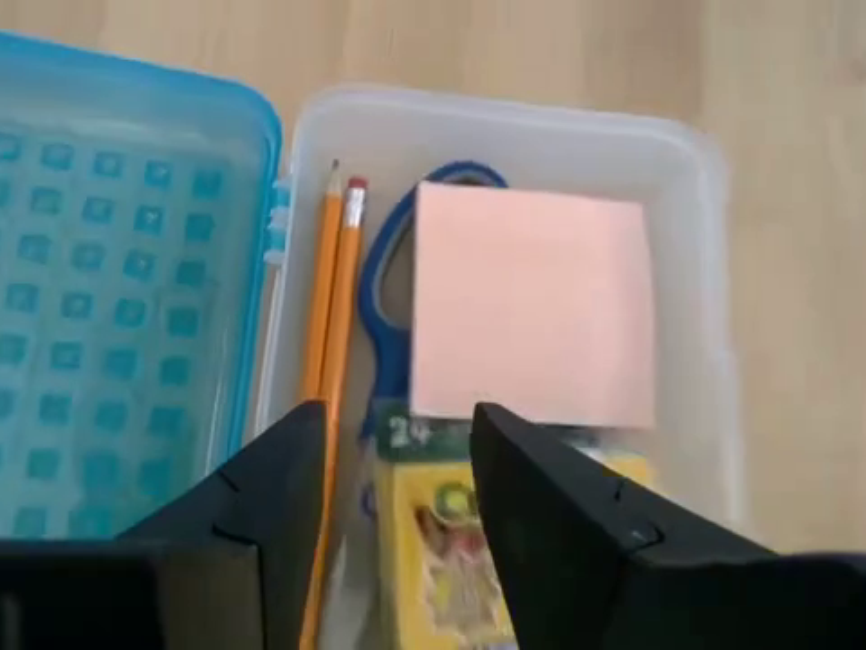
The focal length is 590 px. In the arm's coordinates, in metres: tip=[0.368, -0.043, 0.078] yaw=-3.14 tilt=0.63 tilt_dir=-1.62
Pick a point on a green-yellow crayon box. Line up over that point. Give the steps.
Green-yellow crayon box: pixel (442, 524)
Going straight down, the gripper lands at: (376, 455)
Error right in the image ~ 0.015 m
Error up in the image ~ -0.018 m
Image right, in the arm's axes = (cos(yaw), sin(yaw)) = (cos(-3.14), sin(-3.14)) = (-1.000, -0.002)
Image up, in the arm's axes = (-sin(yaw), cos(yaw)) = (0.002, -1.000)
Move = error right * image right + error up * image up = 0.015 * (-1.000, -0.002) + (-0.018) * (0.002, -1.000) = (-0.015, 0.018) m
New position = tip + move = (0.368, -0.043) + (-0.015, 0.018) = (0.353, -0.025) m
Distance to move = sqrt((-0.015)**2 + 0.018**2) = 0.023 m
Lined up before the move (within 0.02 m)? 0.023 >= 0.02, so no
